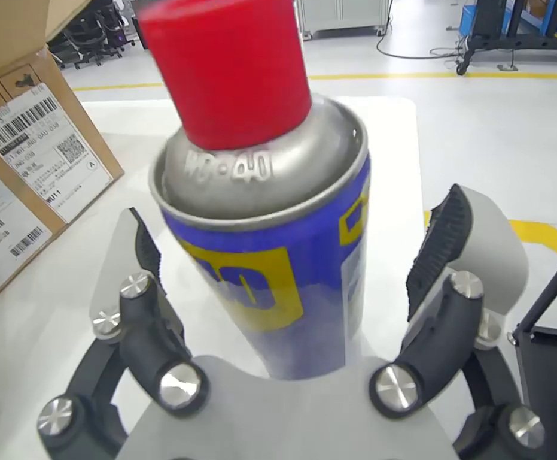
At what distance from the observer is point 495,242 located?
0.247 feet

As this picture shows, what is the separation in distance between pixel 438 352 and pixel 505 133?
163.7cm

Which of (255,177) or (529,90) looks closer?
(255,177)

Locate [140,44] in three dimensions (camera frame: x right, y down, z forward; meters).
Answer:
(-2.194, -2.865, 4.195)

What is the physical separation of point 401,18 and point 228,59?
3992 mm

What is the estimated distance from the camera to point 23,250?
293mm

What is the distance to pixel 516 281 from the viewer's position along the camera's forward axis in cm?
7.3

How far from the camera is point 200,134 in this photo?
0.071m

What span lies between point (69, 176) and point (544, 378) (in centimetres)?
89.8

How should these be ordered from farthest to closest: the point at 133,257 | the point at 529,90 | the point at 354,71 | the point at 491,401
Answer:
1. the point at 354,71
2. the point at 529,90
3. the point at 133,257
4. the point at 491,401

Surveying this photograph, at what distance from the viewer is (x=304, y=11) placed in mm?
2612

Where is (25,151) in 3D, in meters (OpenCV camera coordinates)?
(-0.242, -0.074, 0.270)

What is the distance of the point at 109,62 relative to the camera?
3.704 m

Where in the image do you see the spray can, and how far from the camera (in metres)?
(261, 222), 0.070 metres

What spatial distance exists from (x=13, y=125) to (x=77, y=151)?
0.064 metres

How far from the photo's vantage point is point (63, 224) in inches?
12.68

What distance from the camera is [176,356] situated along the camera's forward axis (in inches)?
2.90
